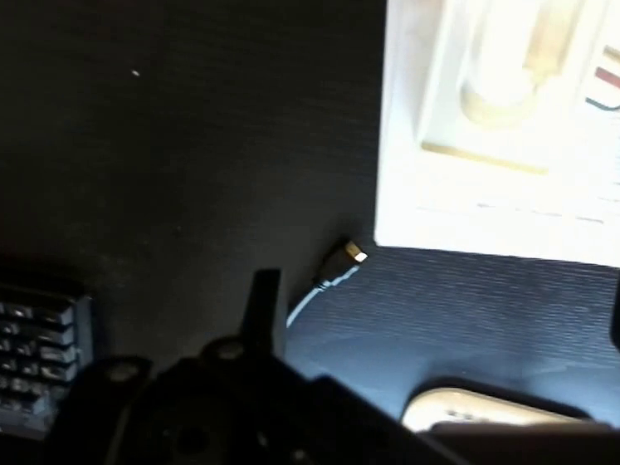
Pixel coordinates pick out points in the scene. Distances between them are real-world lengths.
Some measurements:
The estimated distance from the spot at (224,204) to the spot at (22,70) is 16.4 cm.
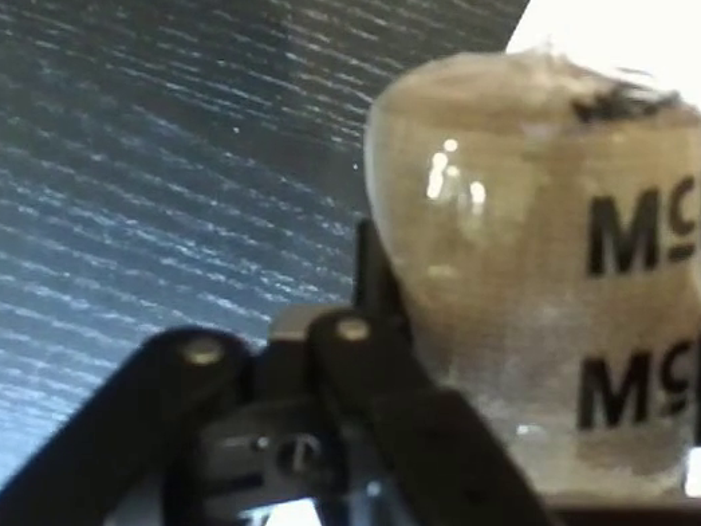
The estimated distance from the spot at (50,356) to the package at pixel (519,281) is 20.4 cm.
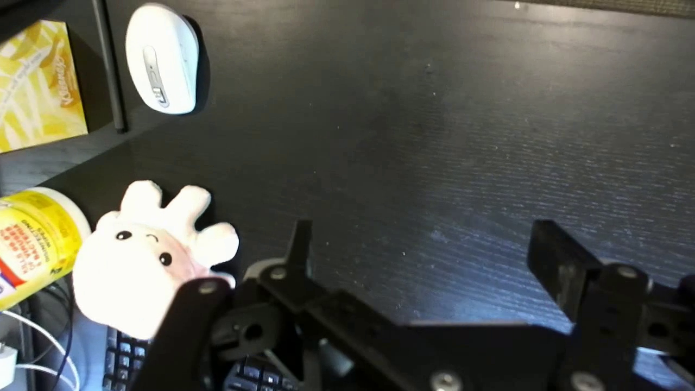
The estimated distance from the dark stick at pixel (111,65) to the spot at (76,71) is 4.6 cm.
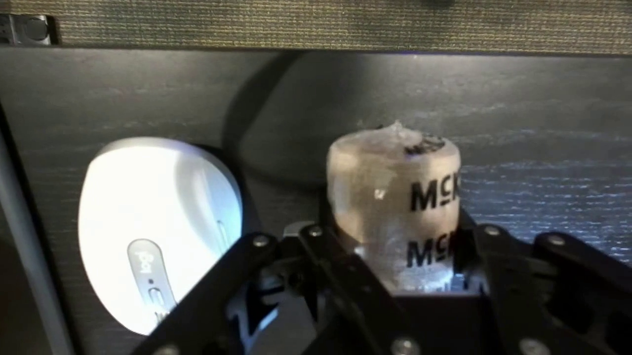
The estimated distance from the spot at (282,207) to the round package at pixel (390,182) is 6.5 cm.
